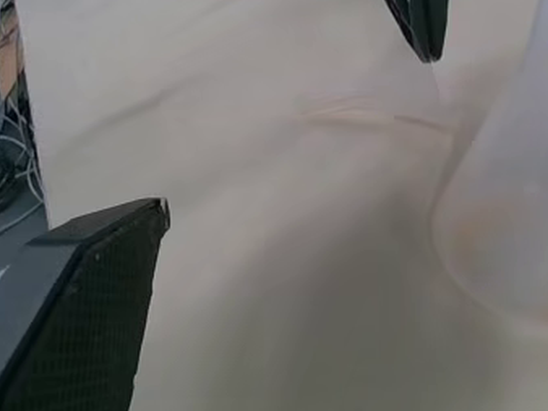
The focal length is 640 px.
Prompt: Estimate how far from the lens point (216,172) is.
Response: 32.4 centimeters

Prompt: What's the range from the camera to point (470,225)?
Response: 28.6 centimeters

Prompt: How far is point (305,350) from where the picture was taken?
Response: 24.6 centimeters

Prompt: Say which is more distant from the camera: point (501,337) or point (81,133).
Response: point (81,133)

